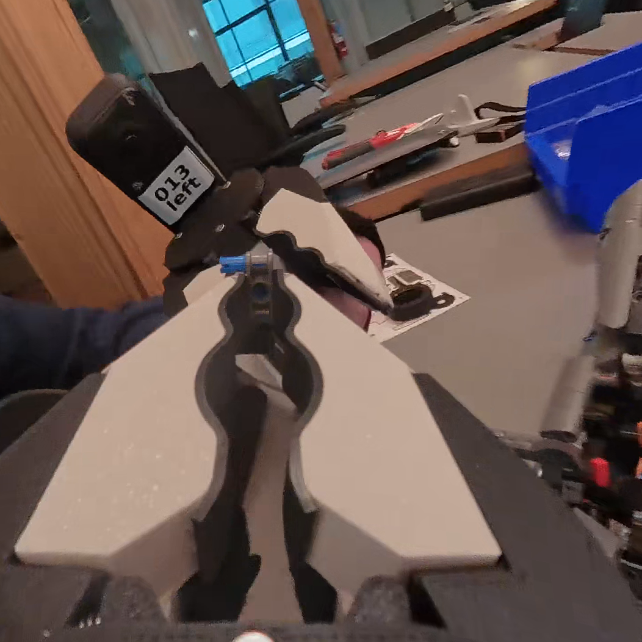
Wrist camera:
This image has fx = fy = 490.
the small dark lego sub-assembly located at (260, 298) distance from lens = 13 centimeters
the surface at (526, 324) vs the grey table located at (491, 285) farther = The grey table located at (491, 285)
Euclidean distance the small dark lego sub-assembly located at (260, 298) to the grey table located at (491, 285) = 35 centimeters
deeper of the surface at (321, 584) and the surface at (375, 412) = The surface at (321, 584)
